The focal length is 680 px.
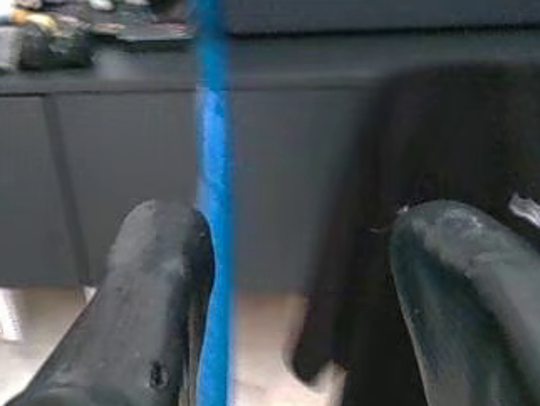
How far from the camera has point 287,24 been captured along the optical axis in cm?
91.9

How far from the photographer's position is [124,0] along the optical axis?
1.016m

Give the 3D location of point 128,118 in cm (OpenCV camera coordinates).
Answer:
(-18.3, -10.9, 85.8)

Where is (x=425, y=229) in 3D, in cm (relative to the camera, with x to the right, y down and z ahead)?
(2.0, 0.3, 9.3)

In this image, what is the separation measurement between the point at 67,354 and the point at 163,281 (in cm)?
1.5

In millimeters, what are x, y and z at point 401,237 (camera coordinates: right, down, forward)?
(18, 5, 98)

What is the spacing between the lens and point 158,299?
0.070 metres

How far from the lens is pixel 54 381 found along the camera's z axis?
6.0 cm

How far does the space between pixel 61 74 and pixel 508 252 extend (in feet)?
2.749

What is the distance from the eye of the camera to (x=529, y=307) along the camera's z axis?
0.072 metres

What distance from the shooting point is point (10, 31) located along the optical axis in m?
0.888

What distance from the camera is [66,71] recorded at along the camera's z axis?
0.855 m

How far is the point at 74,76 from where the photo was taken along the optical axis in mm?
840

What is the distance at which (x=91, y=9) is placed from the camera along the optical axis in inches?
38.77
